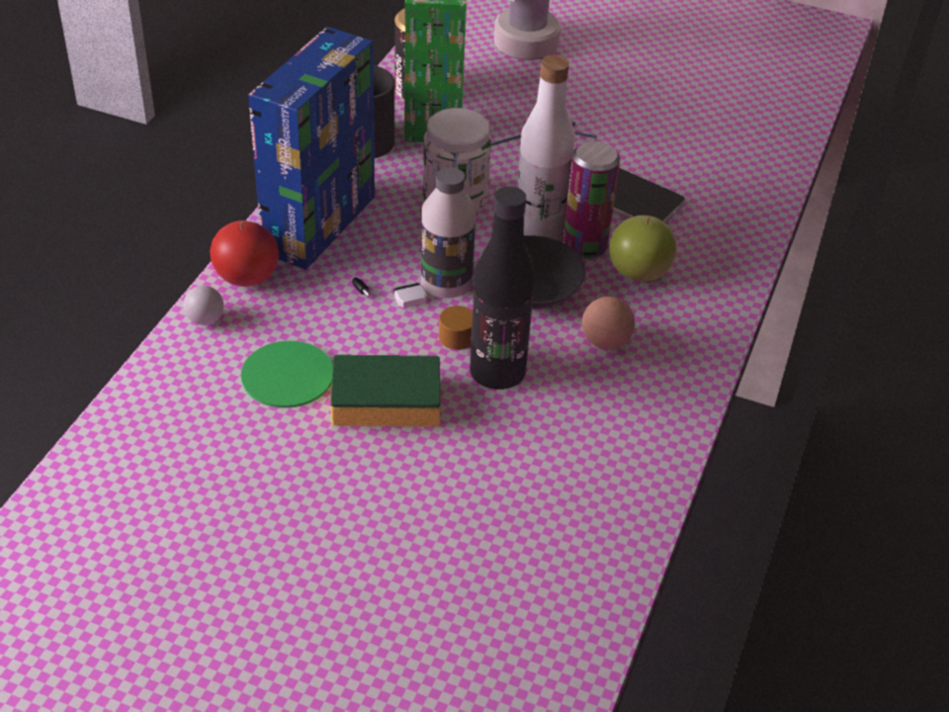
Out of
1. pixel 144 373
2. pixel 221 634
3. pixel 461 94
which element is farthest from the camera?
pixel 461 94

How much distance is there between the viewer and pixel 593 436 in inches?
55.16

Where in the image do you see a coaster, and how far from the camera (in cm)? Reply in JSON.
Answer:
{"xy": [287, 374], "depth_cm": 144.1}

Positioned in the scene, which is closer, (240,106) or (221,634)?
(221,634)

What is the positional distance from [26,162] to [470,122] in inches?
68.19

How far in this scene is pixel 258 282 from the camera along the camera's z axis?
152.3cm

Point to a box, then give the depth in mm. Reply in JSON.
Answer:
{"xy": [314, 143], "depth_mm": 1477}

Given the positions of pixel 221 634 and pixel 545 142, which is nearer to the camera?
pixel 221 634

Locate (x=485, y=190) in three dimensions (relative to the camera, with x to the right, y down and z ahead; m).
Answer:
(0.014, -0.197, 1.644)

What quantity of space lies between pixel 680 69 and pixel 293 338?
737 millimetres

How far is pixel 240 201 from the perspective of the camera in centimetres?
296.0

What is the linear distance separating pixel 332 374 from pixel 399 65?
55.2 cm

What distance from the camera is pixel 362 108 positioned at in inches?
61.09

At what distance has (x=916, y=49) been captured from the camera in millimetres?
1489

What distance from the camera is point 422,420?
139.3 centimetres

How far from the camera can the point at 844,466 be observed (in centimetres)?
248.3

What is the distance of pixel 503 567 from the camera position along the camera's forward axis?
127.8cm

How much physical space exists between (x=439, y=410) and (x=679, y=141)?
594 millimetres

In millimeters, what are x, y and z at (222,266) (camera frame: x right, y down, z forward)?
(-274, -97, 1503)
